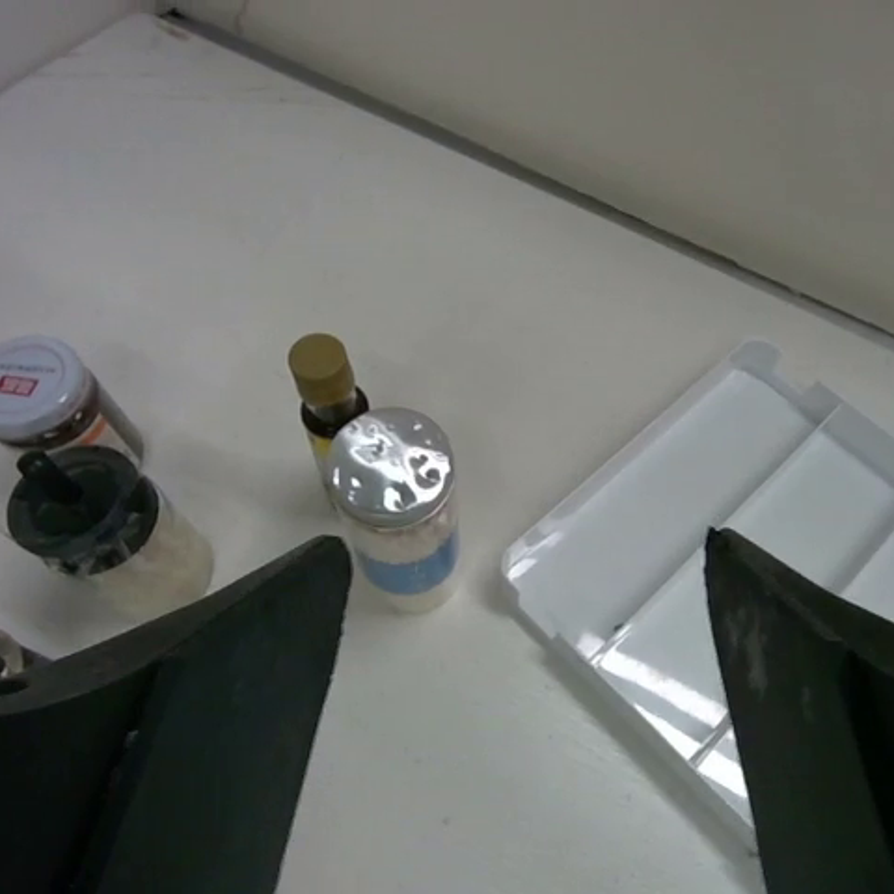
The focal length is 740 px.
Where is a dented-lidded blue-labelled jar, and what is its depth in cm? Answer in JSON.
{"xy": [392, 475], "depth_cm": 32.7}
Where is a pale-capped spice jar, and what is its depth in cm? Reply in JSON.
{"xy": [28, 390], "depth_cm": 39.4}
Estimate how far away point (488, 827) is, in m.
0.391
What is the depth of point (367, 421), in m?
0.340
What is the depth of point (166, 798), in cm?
8.0
